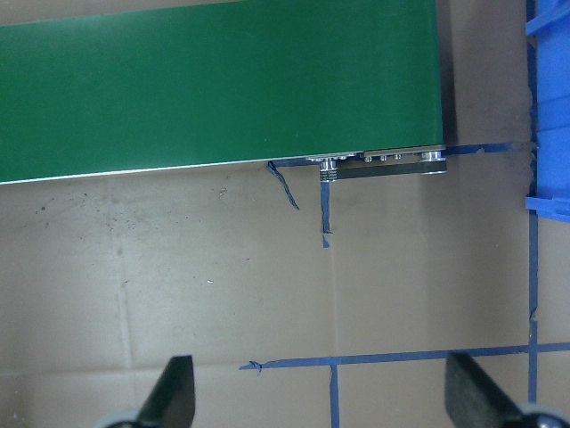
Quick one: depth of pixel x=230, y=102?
0.398 m

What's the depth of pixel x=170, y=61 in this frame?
0.396 m

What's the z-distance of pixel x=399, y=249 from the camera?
0.480 m

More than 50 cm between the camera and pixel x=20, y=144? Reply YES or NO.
NO

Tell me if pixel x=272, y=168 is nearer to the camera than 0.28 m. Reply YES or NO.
NO

